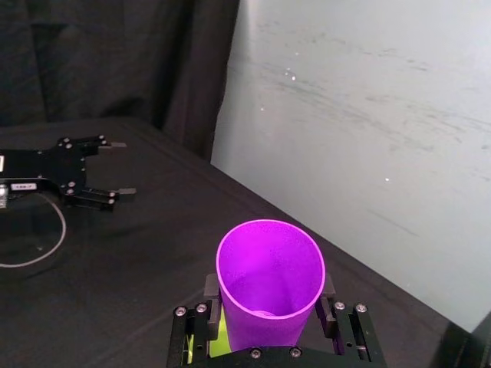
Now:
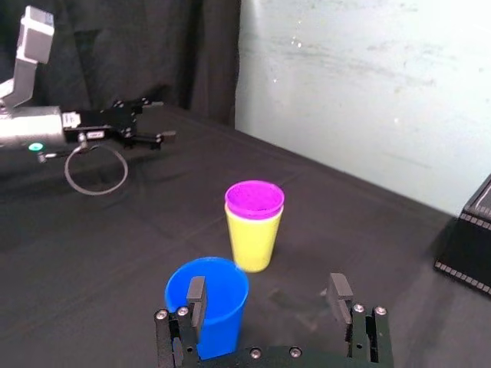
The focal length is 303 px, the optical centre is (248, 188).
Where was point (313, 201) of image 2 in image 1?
hidden
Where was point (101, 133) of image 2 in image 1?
[33, 185]
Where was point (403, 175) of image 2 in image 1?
[386, 237]
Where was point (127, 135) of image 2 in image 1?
[69, 192]
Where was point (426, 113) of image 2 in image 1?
[421, 179]
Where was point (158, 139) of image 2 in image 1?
[111, 200]
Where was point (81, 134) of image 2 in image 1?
[2, 186]
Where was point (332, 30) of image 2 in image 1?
[331, 70]
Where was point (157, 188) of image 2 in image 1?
[104, 248]
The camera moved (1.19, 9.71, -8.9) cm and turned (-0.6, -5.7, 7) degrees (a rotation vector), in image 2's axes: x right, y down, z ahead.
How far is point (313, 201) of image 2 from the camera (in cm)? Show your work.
Match in image 1: hidden, so can't triangulate
Depth by eye ≈ 49.3 cm
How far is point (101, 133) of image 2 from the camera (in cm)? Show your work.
Match in image 1: (33, 185)
Lens distortion: small
With the camera's turn undone = (33, 185) rotated by (0.6, 5.7, -7) degrees = (76, 205)
Disparity in y = 205 - 133 = 72 px
Pixels from centre = 205 - 188 = 17 px
Depth = (focal length × move down - pixels from centre × move ahead) / disparity = (303 × 9.71 - 17 × (-8.9)) / 72 = (2942.13 - (-151.3)) / 72 = 3093.43 / 72 = 43.0 cm
